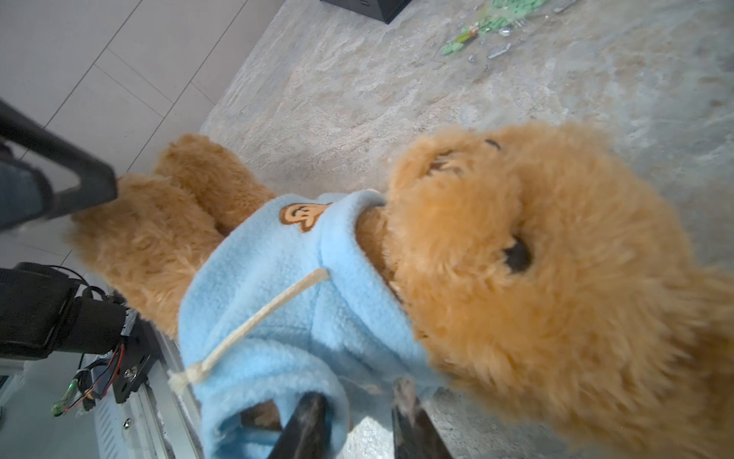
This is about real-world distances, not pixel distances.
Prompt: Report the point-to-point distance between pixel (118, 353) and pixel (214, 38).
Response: About 61.9 cm.

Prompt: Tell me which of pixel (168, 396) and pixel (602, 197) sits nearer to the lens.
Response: Pixel (602, 197).

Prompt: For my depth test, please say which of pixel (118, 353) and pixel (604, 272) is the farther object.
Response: Pixel (118, 353).

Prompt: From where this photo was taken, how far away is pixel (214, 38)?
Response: About 58.0 cm.

